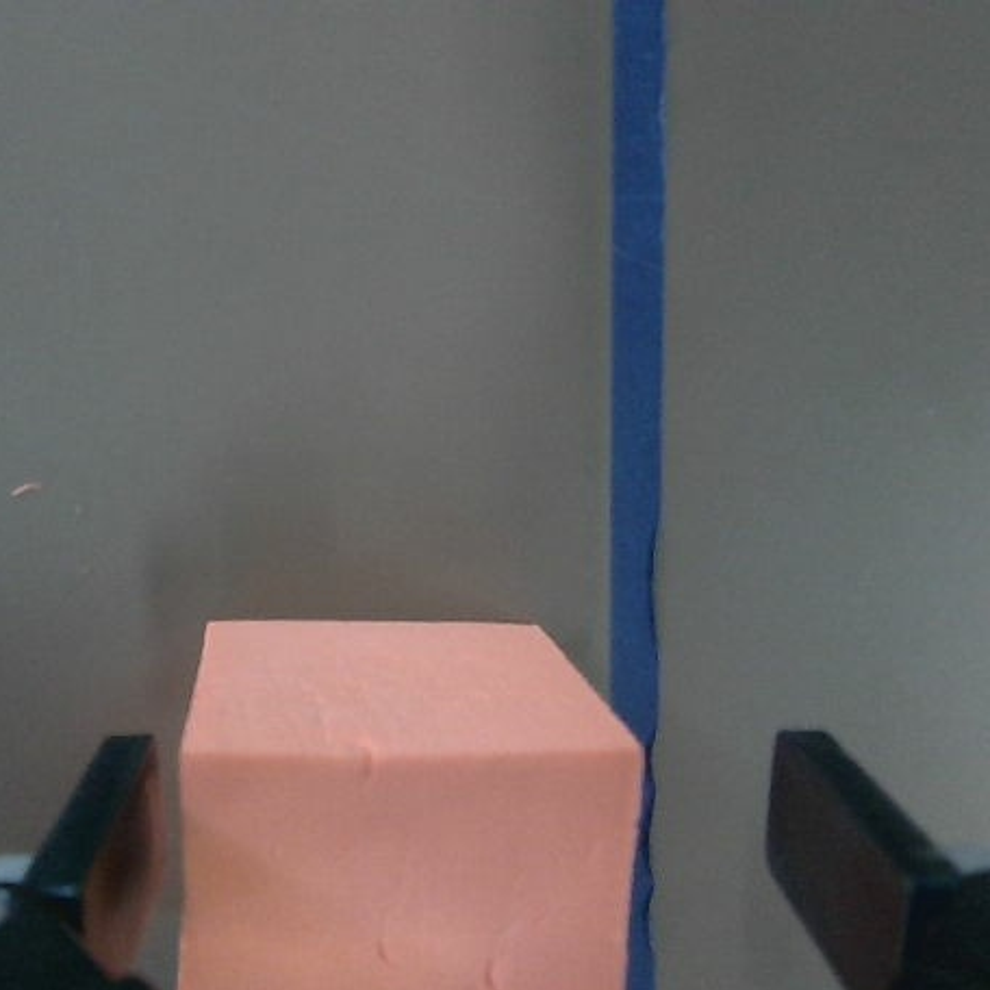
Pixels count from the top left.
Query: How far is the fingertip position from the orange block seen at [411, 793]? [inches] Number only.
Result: 1.1
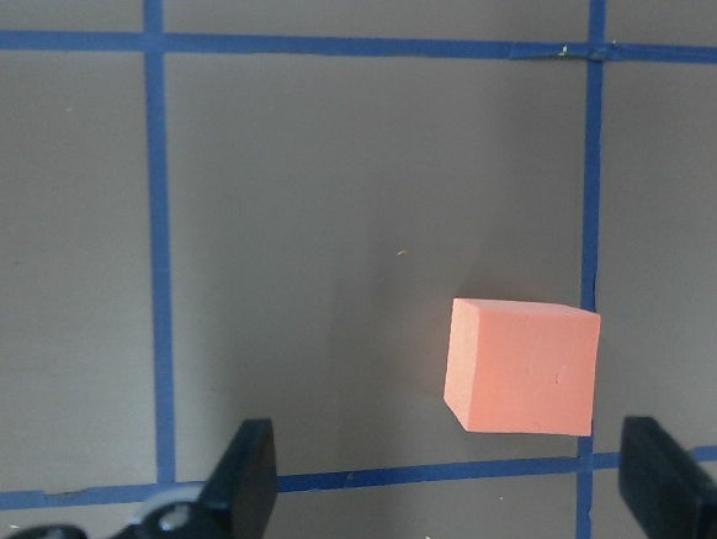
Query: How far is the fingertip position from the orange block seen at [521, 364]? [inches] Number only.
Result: 4.8
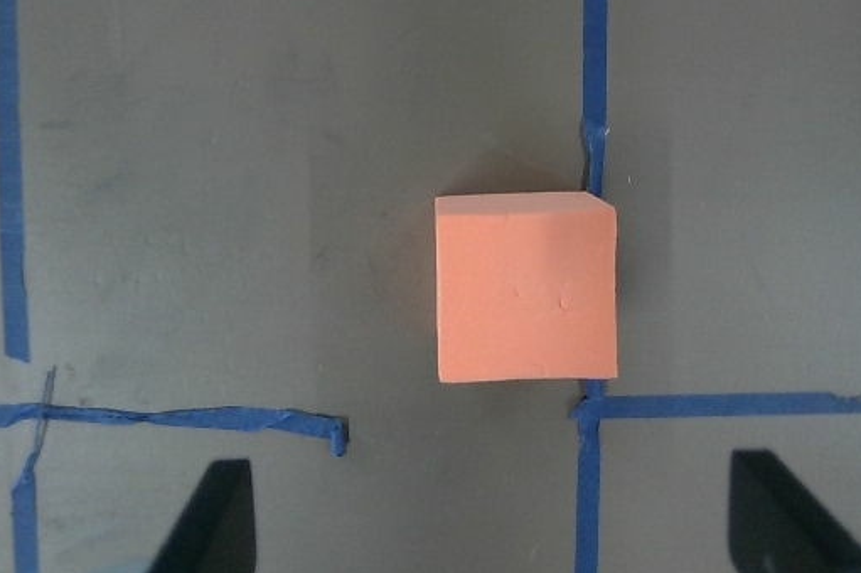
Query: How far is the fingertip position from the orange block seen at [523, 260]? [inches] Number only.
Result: 4.4
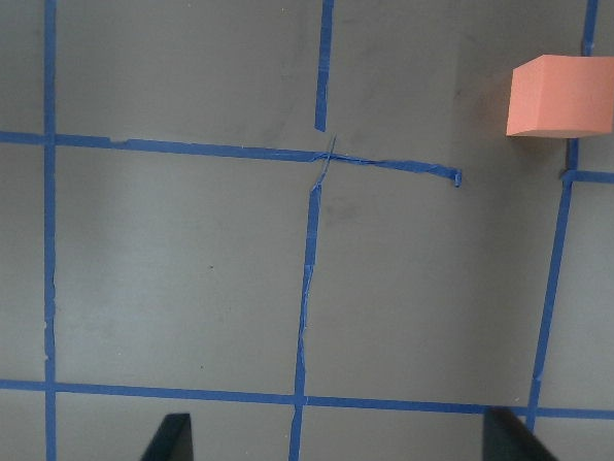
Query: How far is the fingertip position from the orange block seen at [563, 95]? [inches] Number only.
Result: 13.6
